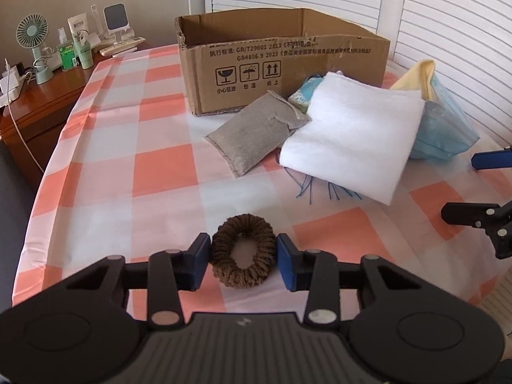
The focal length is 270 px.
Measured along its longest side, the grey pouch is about 7.7 cm.
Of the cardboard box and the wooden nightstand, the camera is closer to the cardboard box.
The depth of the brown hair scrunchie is 15.6 cm.
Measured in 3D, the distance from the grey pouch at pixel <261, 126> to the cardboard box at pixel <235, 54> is 8.1 cm.
